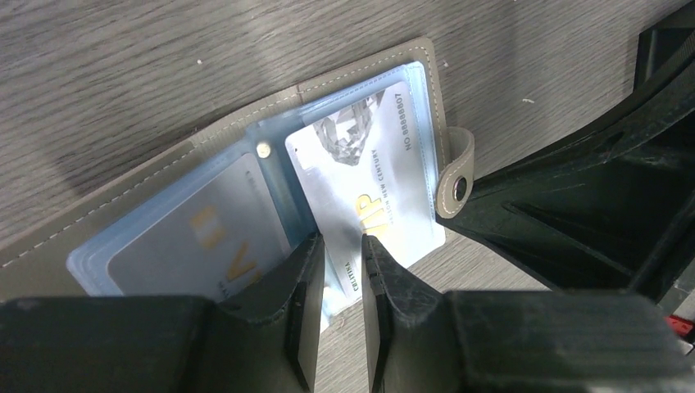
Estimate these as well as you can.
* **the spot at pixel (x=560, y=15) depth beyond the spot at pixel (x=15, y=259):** 6.8 centimeters
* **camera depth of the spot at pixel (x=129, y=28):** 9.9 centimeters
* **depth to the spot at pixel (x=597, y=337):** 3.2 centimeters
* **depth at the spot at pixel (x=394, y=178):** 14.9 centimeters
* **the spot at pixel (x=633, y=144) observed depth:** 9.8 centimeters
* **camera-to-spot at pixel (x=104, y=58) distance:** 9.9 centimeters
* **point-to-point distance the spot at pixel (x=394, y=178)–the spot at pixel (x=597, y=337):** 11.8 centimeters
